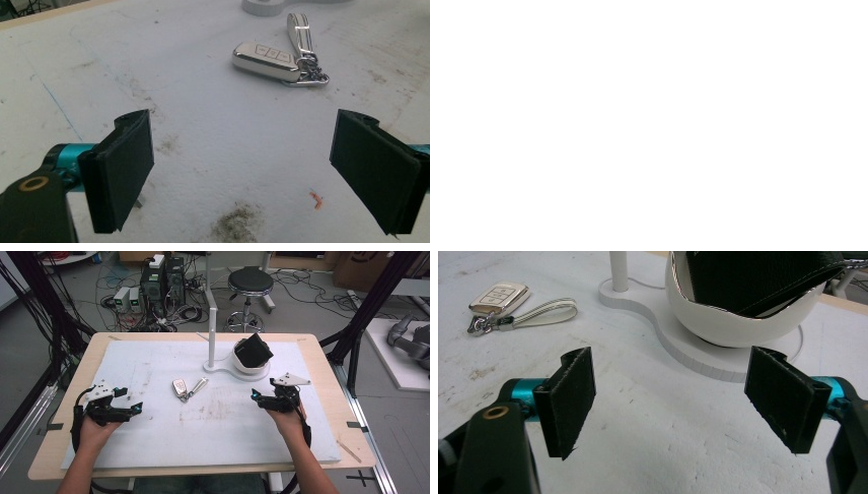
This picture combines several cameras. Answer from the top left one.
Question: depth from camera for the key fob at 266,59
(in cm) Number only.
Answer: 22.2

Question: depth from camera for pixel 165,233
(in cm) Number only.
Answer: 13.7

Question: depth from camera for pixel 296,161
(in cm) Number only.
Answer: 17.0

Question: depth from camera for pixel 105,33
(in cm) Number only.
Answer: 28.3

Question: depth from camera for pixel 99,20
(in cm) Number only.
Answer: 30.5

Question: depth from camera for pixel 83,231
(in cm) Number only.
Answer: 13.5

